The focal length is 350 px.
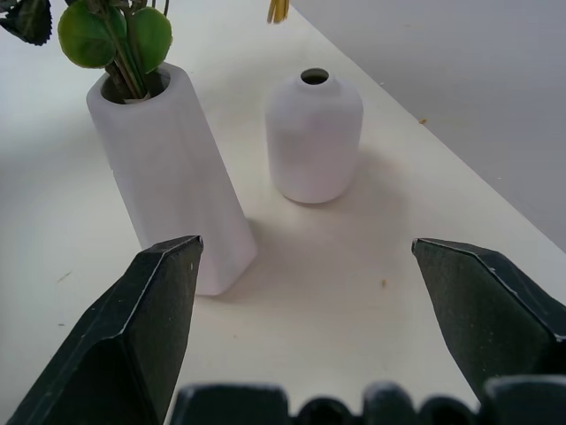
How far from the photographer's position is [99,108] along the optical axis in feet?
0.470

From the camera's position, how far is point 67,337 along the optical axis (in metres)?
0.058

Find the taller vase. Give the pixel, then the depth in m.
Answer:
(169,168), 0.162 m

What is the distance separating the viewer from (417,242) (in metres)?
0.105

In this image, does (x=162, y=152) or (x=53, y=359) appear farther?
(x=162, y=152)

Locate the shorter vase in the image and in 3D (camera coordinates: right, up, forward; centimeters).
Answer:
(313,133), at (2.3, 5.3, 23.3)

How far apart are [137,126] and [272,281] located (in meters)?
0.144

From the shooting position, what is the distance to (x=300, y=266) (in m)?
0.254

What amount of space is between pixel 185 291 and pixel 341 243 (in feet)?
0.630

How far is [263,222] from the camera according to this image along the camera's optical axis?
0.910 feet

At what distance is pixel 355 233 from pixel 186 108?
167mm

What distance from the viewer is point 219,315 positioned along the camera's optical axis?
0.232 metres

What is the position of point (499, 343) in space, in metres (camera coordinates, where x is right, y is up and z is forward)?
(0.043, -0.026, 0.067)

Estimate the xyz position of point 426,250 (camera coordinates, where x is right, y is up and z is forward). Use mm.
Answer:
(42, -11, 99)

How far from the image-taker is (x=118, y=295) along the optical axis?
0.064 m

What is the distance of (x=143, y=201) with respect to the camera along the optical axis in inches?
6.79

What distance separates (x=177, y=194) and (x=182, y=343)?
101mm

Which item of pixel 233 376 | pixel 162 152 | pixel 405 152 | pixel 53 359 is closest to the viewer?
pixel 53 359

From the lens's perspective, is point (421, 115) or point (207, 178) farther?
point (421, 115)
